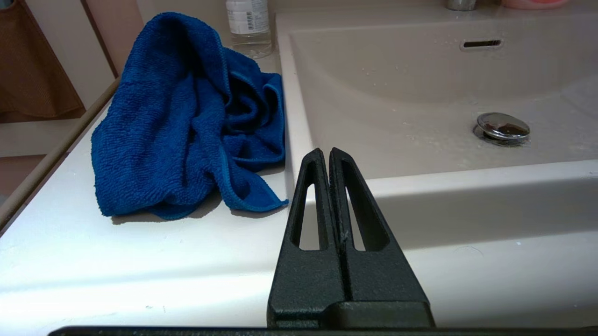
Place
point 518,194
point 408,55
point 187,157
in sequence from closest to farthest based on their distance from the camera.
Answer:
point 518,194 → point 187,157 → point 408,55

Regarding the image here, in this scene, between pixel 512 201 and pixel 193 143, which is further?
pixel 193 143

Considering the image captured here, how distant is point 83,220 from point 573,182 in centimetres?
33.4

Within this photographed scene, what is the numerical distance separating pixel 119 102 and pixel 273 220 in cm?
14.2

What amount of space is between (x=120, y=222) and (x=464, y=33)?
1.656 feet

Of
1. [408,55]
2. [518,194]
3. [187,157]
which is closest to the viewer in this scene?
[518,194]

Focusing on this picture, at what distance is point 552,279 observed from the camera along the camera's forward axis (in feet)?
0.596

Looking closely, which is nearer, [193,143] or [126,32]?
[193,143]

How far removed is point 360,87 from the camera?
48.1 centimetres

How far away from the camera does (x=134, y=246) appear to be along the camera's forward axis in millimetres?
210

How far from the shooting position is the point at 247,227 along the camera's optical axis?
22.0 centimetres

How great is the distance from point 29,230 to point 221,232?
14.6 cm

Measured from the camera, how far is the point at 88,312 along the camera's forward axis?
17.1 centimetres

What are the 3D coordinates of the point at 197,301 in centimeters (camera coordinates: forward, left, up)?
(17.4, 5.9, -7.5)

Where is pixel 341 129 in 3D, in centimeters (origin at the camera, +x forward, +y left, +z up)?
(38.2, -5.2, 5.4)

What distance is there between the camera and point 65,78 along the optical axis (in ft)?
1.808

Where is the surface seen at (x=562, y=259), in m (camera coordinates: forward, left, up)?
(0.190, -0.166, -0.056)

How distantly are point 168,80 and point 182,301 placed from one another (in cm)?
17.9

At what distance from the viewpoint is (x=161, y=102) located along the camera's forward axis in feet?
0.799

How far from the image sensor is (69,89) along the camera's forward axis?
1.859 ft

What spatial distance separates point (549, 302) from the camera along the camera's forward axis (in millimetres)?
174

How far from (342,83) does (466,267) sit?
0.351m

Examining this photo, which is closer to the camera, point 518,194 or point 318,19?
point 518,194
